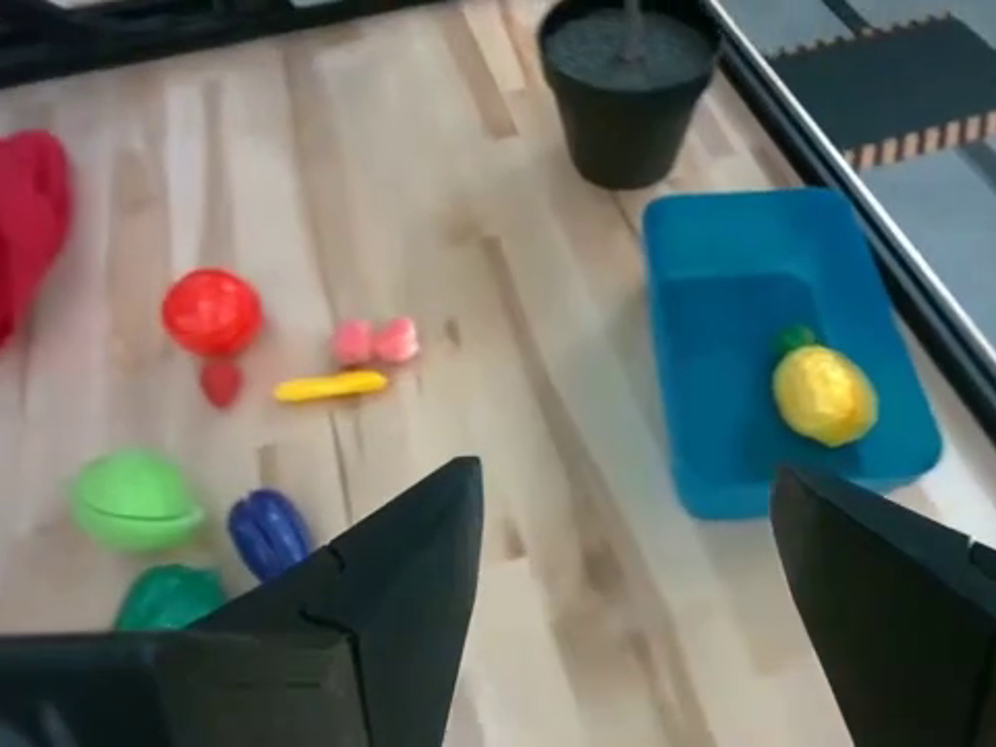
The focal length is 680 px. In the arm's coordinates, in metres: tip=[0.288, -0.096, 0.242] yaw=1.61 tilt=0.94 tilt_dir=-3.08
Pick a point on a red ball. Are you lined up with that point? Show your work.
Red ball: pixel (208, 308)
Going straight down, the gripper lands at: (614, 699)
Offset right in the picture ≈ -0.235 m
Offset up in the picture ≈ 0.201 m
Picture right, in the arm's axes = (cos(yaw), sin(yaw)) = (cos(1.61), sin(1.61)) = (-0.039, 0.999)
Picture up, in the arm's axes = (-sin(yaw), cos(yaw)) = (-0.999, -0.039)
Move = offset right × picture right + offset up × picture up = -0.235 × (-0.039, 0.999) + 0.201 × (-0.999, -0.039) = (-0.192, -0.243) m
New position = tip + move = (0.288, -0.096) + (-0.192, -0.243) = (0.096, -0.339) m
Distance to move = √((-0.192)² + (-0.243)²) = 0.310 m
Lined up (within 0.02 m)? 0.310 ≥ 0.02, so no
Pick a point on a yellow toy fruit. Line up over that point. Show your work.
Yellow toy fruit: pixel (822, 386)
Going straight down, the gripper lands at: (614, 699)
Offset right in the picture ≈ 0.112 m
Offset up in the picture ≈ 0.145 m
Picture right, in the arm's axes = (cos(yaw), sin(yaw)) = (cos(1.61), sin(1.61)) = (-0.039, 0.999)
Picture up, in the arm's axes = (-sin(yaw), cos(yaw)) = (-0.999, -0.039)
Move = offset right × picture right + offset up × picture up = 0.112 × (-0.039, 0.999) + 0.145 × (-0.999, -0.039) = (-0.149, 0.106) m
New position = tip + move = (0.288, -0.096) + (-0.149, 0.106) = (0.139, 0.010) m
Distance to move = √((-0.149)² + 0.106²) = 0.183 m
Already lined up (within 0.02 m)? 0.183 ≥ 0.02, so no
